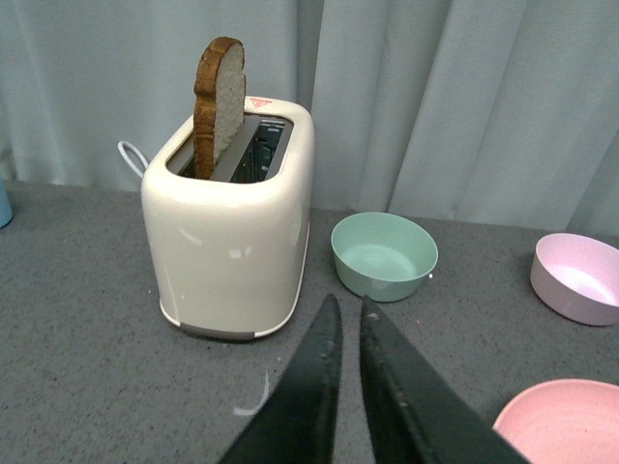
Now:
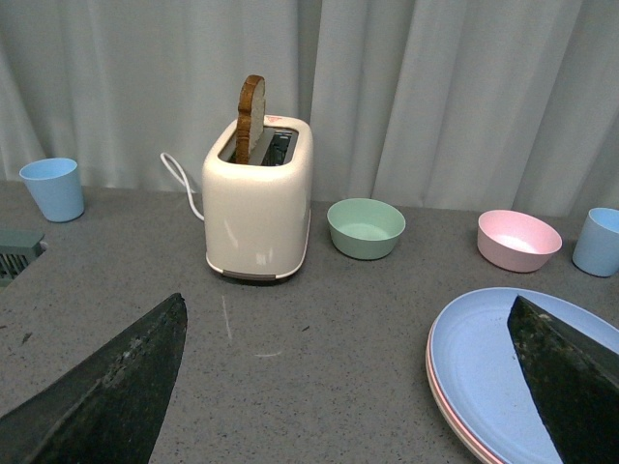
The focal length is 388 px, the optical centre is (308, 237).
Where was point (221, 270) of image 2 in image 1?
[177, 322]
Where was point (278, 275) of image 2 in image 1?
[257, 333]
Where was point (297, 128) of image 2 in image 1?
[292, 116]
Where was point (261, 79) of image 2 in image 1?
[236, 44]
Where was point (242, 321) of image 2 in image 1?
[201, 407]
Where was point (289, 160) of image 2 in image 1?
[276, 172]
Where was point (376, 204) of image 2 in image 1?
[397, 221]
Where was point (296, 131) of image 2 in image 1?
[290, 122]
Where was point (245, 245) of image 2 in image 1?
[208, 293]
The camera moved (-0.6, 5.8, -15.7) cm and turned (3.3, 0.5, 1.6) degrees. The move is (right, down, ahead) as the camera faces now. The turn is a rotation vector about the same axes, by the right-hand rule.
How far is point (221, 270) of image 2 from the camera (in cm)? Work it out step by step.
Same point in image 1: (177, 322)
Lens distortion: small
With the camera's turn undone = (177, 322) rotated by (-3.3, -0.5, -1.6) degrees = (174, 350)
Parallax in y = 350 - 270 = 80 px
Pixels from centre = 350 - 237 = 113 px
Depth = (focal length * move down - pixels from centre * move ahead) / parallax = (388 * 5.8 - 113 * (-15.7)) / 80 = (2250.4 - (-1774.1)) / 80 = 4024.5 / 80 = 50.3 cm
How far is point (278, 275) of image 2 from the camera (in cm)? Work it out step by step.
Same point in image 1: (257, 333)
Lens distortion: small
With the camera's turn undone = (257, 333) rotated by (-3.3, -0.5, -1.6) degrees = (256, 359)
Parallax in y = 359 - 275 = 84 px
Pixels from centre = 359 - 237 = 122 px
Depth = (focal length * move down - pixels from centre * move ahead) / parallax = (388 * 5.8 - 122 * (-15.7)) / 84 = (2250.4 - (-1915.4)) / 84 = 4165.8 / 84 = 49.6 cm
